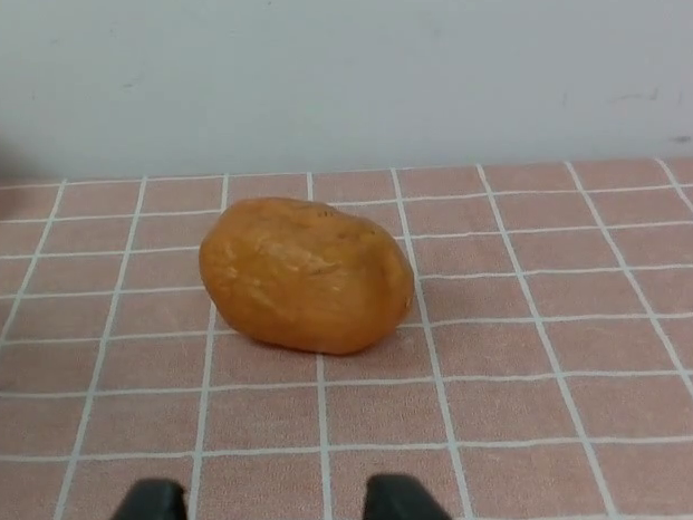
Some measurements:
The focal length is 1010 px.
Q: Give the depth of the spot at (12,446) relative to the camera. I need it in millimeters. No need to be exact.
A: The spot at (12,446) sits about 379 mm away.
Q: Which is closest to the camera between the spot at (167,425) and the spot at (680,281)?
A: I'd say the spot at (167,425).
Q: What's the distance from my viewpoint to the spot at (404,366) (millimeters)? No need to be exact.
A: It's 421 mm away.
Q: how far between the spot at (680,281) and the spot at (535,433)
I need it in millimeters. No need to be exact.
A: I get 130 mm.
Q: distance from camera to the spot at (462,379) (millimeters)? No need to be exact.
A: Maybe 412 mm.
